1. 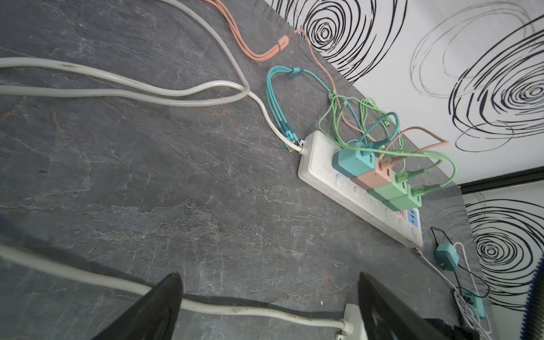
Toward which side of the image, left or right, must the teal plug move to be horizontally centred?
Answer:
left
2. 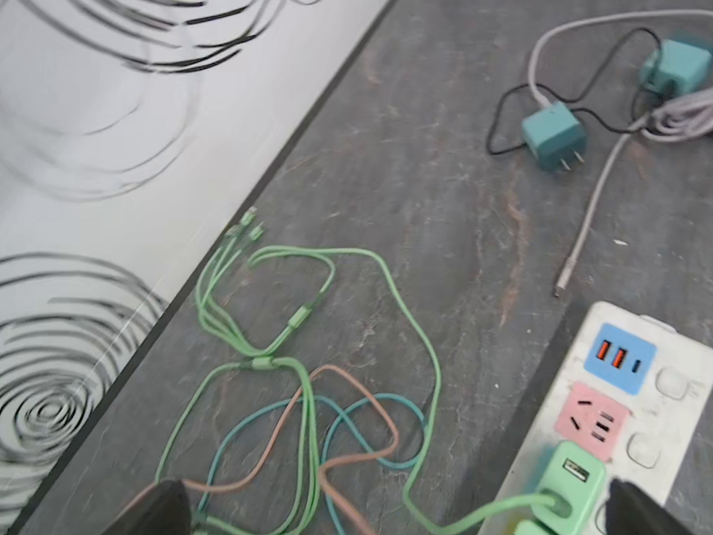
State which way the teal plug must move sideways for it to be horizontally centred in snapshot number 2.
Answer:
left
